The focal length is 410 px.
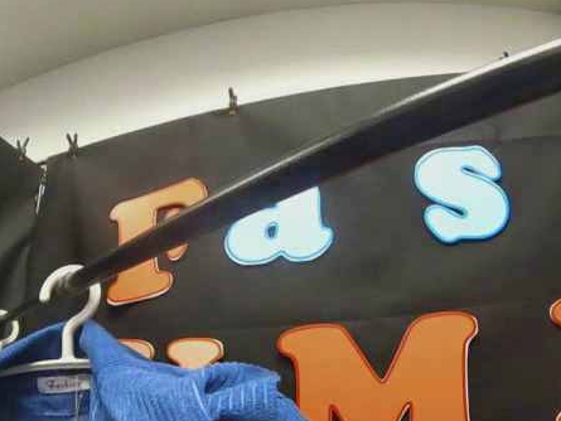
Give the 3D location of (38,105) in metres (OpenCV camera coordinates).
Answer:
(-1.377, -0.744, 1.988)

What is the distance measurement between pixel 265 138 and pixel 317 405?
0.676 m

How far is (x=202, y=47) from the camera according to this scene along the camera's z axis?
2.029 meters

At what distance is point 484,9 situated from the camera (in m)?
1.978

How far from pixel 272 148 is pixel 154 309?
19.20 inches

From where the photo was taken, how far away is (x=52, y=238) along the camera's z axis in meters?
0.843

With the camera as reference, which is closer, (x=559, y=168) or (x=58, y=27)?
(x=559, y=168)

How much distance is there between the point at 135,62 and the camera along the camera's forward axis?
204.9 cm

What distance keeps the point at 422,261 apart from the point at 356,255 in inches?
4.95

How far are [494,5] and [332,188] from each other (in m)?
2.301

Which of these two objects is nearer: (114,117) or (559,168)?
(559,168)

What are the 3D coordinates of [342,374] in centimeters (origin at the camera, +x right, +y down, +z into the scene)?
(10.9, 30.9, 62.2)

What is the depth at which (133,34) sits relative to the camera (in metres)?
2.070

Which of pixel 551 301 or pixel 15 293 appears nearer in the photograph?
pixel 551 301

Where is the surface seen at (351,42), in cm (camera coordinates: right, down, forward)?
(37.0, -97.4, 188.1)

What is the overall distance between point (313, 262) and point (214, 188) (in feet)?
1.001

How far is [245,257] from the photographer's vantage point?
2.554ft

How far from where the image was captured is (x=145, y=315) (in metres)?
0.745

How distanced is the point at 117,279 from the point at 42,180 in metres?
0.450

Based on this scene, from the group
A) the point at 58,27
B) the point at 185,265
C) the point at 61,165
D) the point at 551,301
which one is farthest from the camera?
the point at 58,27

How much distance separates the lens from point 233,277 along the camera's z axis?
0.760m

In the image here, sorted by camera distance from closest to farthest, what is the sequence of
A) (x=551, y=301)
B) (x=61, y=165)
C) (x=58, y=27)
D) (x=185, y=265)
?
1. (x=551, y=301)
2. (x=185, y=265)
3. (x=61, y=165)
4. (x=58, y=27)

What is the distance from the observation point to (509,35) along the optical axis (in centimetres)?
181.6
